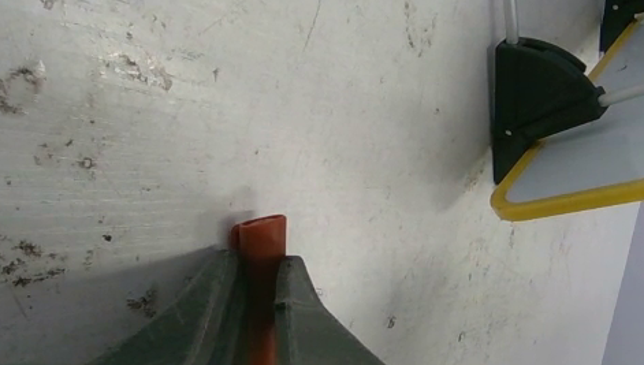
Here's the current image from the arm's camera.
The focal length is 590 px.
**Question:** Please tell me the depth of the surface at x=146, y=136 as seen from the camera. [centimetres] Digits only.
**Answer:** 12.5

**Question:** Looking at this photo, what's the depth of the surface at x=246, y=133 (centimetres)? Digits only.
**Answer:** 14.9

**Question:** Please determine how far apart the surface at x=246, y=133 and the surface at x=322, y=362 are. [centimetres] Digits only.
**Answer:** 7.8

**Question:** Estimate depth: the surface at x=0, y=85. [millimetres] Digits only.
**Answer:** 98

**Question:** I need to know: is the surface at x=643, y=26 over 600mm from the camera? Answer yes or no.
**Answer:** No.

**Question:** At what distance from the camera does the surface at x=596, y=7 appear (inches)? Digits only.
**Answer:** 14.3

